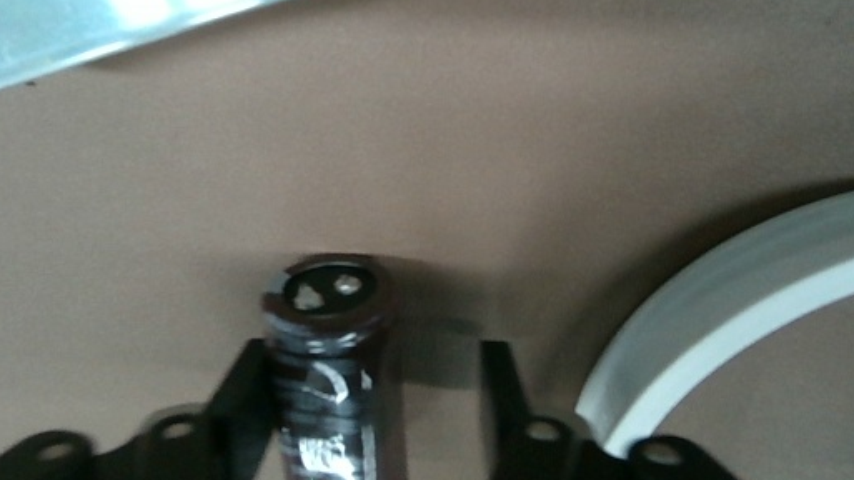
The straight-line distance between the gripper tips and the dark cylindrical capacitor located at column 333, row 412 is 3.2 centimeters.
